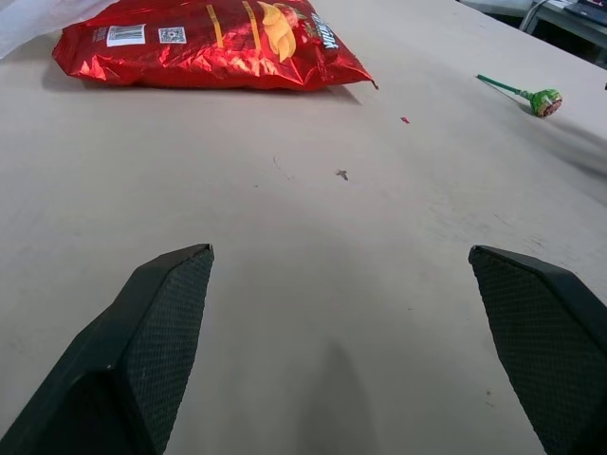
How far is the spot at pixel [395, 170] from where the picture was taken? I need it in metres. approximately 0.222 m
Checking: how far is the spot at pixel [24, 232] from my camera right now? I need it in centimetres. approximately 13.7 cm
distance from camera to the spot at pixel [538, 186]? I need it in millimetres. approximately 243 mm
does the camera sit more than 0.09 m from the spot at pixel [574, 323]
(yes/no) no
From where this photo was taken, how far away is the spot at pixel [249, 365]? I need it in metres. approximately 0.116 m
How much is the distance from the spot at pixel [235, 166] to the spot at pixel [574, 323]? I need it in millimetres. approximately 159 mm
